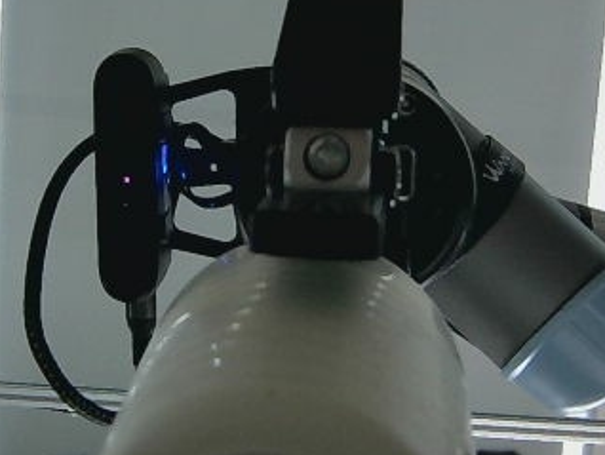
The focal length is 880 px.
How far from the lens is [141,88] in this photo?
0.287m

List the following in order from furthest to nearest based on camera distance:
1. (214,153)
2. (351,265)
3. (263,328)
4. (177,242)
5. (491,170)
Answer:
(491,170), (177,242), (214,153), (351,265), (263,328)

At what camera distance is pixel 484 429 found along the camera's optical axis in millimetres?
1299

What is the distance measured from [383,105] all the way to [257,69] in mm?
84

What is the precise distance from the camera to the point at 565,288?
39.0cm

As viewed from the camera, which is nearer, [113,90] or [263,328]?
[263,328]

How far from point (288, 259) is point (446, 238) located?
3.91 inches

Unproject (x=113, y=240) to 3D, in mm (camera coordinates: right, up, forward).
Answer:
(-64, -5, 296)

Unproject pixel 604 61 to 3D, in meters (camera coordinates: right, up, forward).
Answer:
(0.798, 0.442, 2.396)

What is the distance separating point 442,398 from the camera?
14.6cm

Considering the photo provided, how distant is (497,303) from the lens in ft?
1.284

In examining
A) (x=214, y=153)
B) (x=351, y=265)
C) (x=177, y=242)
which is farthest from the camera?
(x=177, y=242)

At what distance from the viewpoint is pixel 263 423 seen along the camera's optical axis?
0.121m

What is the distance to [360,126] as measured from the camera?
19.8cm

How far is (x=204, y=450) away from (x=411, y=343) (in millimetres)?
49

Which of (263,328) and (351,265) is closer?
(263,328)

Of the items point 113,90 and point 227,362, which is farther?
point 113,90

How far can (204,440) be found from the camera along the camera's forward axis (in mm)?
120

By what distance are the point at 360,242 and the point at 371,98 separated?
3.5 cm

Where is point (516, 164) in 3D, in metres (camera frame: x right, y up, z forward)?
(0.094, 0.028, 0.398)

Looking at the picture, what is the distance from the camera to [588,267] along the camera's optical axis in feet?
1.295

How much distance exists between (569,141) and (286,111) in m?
2.357
